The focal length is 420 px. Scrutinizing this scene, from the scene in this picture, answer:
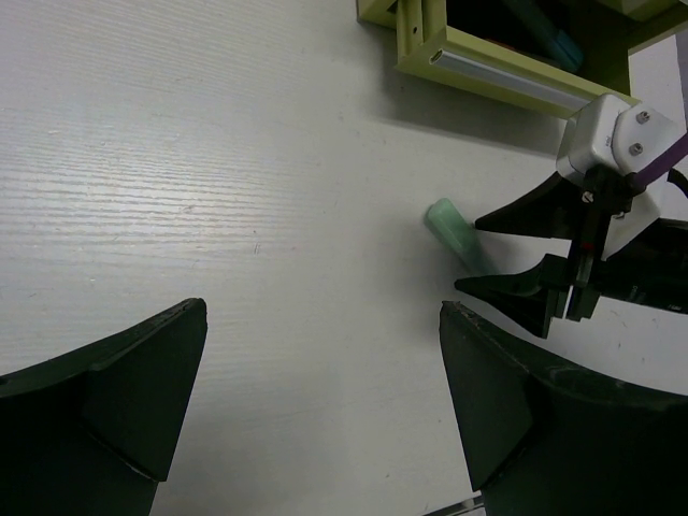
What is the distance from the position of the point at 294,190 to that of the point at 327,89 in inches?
3.34

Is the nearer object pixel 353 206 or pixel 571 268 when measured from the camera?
pixel 571 268

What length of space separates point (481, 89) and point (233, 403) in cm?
30.5

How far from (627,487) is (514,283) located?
0.25 m

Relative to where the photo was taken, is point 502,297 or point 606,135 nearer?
point 606,135

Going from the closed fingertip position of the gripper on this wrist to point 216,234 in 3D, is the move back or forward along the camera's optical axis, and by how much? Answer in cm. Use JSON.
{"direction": "forward", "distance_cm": 11.6}

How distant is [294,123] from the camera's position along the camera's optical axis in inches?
11.75

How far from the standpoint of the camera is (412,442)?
322 millimetres

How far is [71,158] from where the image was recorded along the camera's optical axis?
9.09 inches

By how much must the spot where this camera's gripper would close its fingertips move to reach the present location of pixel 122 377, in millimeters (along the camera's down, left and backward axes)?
(9, 42, 57)

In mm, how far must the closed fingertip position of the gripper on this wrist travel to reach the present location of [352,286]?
160

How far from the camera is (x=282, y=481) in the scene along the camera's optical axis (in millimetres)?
271

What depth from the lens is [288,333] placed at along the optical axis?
282 mm

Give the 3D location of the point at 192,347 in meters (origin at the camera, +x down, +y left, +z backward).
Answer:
(0.028, 0.047, -0.137)

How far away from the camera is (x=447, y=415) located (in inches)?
13.41

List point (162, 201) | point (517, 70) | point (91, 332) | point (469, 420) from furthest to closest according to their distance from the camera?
1. point (517, 70)
2. point (162, 201)
3. point (91, 332)
4. point (469, 420)

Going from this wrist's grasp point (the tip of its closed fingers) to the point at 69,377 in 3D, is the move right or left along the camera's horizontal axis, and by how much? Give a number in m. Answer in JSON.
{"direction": "left", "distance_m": 0.044}

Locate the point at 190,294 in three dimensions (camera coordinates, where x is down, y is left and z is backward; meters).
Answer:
(0.019, 0.088, -0.255)

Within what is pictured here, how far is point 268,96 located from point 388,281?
16.0 centimetres

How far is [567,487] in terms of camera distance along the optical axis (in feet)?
0.23

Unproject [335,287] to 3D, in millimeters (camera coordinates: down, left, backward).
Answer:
(18, 0, -302)

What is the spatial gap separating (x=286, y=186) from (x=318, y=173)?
2.8cm

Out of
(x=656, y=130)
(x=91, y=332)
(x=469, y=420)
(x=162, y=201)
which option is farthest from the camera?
(x=162, y=201)

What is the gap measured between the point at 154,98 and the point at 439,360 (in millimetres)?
278

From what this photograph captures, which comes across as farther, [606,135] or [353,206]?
[353,206]

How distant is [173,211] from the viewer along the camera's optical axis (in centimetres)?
25.4

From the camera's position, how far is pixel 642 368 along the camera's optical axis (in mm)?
484
